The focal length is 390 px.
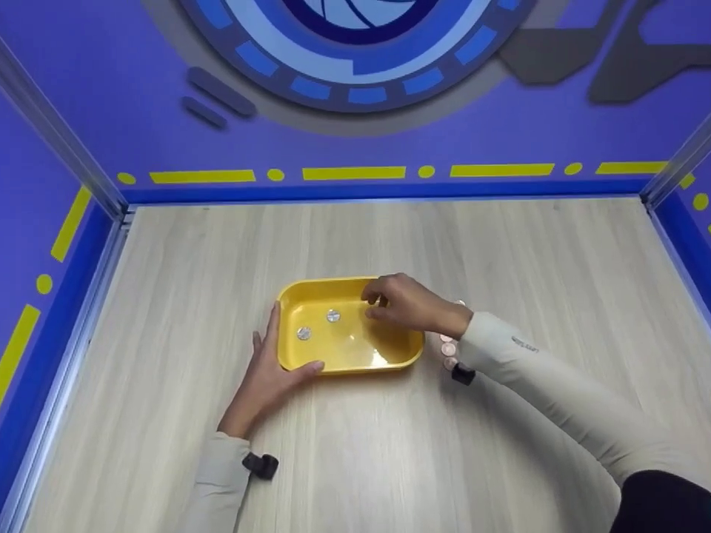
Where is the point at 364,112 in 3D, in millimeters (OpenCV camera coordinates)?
(16, -283, 716)

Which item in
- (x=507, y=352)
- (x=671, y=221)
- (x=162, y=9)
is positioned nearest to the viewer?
(x=507, y=352)

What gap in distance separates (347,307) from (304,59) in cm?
42.4

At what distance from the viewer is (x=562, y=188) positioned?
87.4cm

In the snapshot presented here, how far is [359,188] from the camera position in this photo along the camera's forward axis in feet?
2.822

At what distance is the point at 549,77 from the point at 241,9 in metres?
0.499

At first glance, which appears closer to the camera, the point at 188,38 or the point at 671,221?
the point at 188,38

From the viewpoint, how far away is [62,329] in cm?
75.2

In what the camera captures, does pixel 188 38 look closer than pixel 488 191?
Yes

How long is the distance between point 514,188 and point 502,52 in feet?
1.062

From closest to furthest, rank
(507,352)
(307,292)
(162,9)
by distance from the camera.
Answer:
(507,352), (162,9), (307,292)

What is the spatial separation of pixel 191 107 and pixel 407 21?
391 millimetres

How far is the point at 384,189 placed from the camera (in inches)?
34.16

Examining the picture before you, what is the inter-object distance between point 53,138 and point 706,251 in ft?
4.132

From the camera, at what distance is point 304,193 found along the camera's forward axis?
86.2 cm

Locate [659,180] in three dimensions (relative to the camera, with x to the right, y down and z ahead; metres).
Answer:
(0.665, -0.188, 0.847)

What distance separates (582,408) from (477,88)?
0.524 m

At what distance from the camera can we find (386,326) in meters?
0.698

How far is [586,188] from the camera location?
887mm

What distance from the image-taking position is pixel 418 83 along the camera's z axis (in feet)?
2.167

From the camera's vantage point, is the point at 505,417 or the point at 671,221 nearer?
the point at 505,417

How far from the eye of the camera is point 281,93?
0.666 meters

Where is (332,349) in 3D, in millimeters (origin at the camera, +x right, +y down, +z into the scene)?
(-40, 144, 680)
